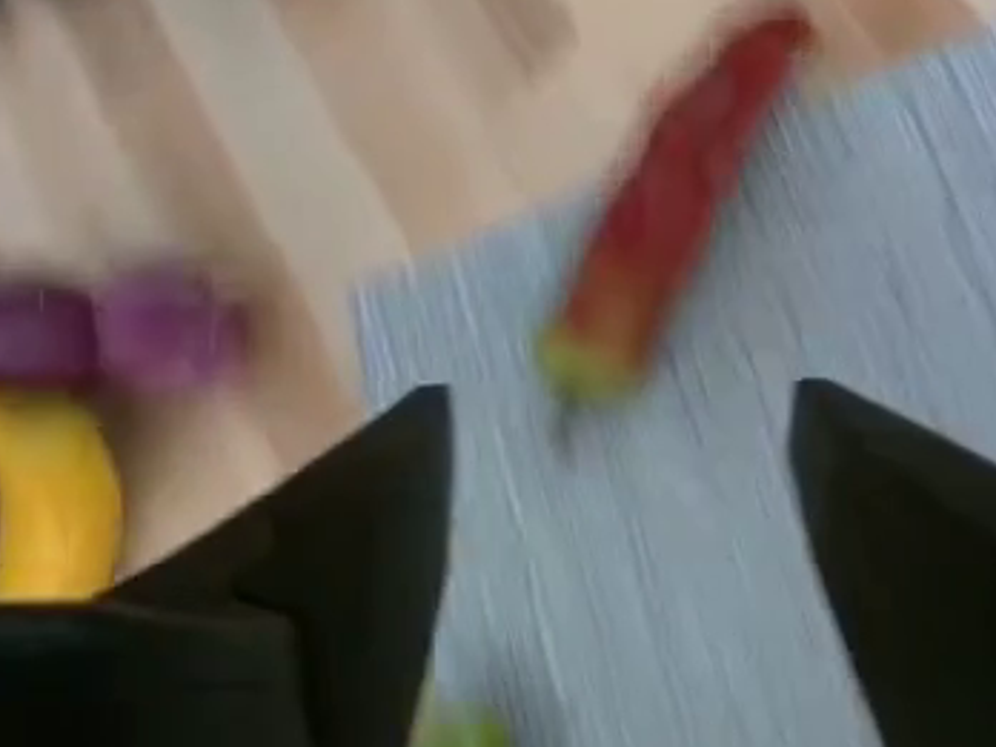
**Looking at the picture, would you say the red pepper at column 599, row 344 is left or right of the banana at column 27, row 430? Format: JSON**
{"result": "right"}

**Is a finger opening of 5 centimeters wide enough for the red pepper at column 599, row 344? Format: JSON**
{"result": true}

